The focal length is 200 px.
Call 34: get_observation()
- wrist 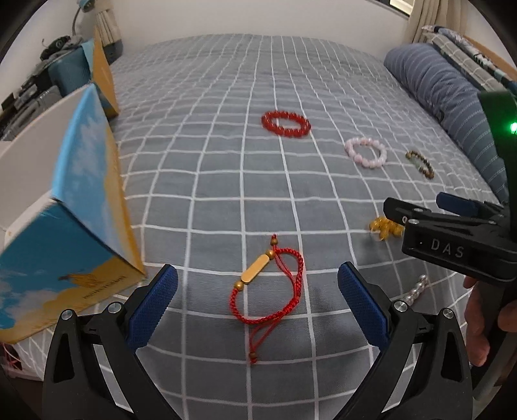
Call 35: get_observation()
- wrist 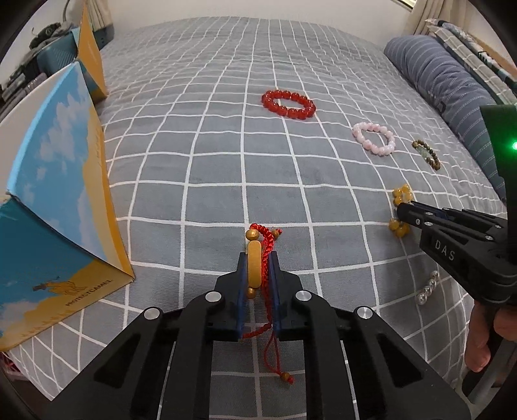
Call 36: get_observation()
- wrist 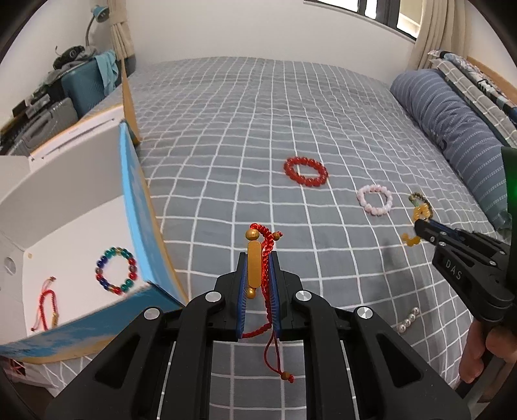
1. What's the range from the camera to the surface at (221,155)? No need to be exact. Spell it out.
Thirty-five centimetres.
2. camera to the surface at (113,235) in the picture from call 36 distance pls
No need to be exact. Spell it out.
Twenty-three centimetres.
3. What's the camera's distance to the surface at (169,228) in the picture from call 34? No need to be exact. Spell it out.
Seventeen centimetres.
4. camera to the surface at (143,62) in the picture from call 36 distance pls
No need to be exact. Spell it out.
Seventy-nine centimetres.
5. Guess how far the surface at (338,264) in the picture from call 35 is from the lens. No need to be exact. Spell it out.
Fourteen centimetres.
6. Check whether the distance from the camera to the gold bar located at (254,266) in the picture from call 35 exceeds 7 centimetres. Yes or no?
Yes.
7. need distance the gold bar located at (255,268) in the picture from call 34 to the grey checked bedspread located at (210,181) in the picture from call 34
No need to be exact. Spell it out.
Eleven centimetres.
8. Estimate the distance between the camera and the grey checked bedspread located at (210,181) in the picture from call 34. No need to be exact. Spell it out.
Twenty-one centimetres.
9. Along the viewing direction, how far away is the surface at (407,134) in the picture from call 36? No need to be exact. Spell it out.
Fifty-three centimetres.
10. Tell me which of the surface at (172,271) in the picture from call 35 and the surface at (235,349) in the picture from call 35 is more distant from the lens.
The surface at (172,271) in the picture from call 35.
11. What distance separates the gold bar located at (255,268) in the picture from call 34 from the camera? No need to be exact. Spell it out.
Fifteen centimetres.
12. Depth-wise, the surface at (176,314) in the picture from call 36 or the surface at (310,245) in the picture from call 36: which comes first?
The surface at (176,314) in the picture from call 36.
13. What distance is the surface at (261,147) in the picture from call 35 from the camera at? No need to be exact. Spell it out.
Nineteen centimetres.
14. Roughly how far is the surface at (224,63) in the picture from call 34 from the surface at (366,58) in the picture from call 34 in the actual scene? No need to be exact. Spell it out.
Seventy-five centimetres.
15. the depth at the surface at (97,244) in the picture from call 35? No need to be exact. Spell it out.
Nine centimetres.
